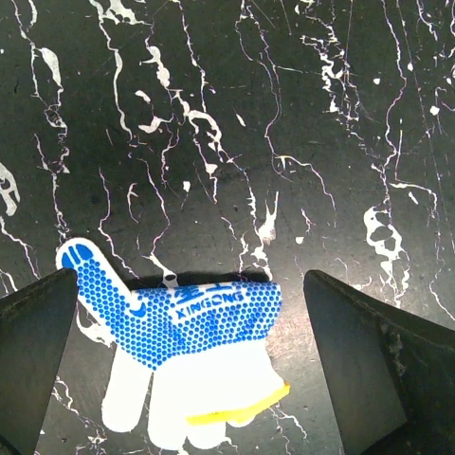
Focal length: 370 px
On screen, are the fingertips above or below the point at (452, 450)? above
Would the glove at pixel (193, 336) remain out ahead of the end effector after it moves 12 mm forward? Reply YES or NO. YES
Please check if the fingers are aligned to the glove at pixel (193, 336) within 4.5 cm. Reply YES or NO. NO
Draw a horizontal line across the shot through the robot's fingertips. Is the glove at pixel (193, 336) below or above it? below
